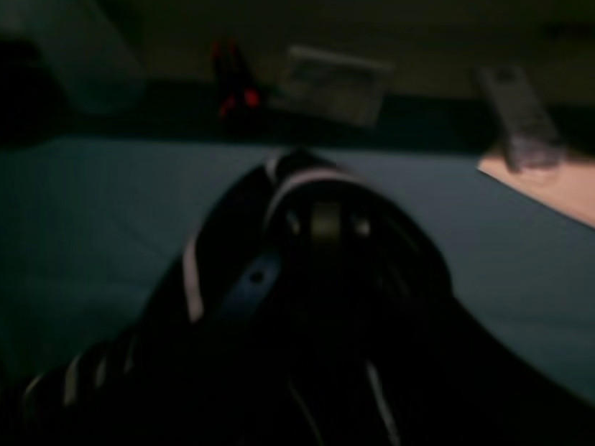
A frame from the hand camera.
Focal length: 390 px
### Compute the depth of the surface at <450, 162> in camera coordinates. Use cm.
34.5 centimeters

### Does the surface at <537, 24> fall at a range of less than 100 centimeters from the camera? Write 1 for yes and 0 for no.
1

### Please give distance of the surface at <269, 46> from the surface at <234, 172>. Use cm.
17.6 centimeters

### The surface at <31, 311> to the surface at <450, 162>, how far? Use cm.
35.0 centimeters

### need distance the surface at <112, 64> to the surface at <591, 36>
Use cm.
51.7 centimeters

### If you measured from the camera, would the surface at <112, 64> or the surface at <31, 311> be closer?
the surface at <31, 311>

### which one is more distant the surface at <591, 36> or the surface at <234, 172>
the surface at <591, 36>

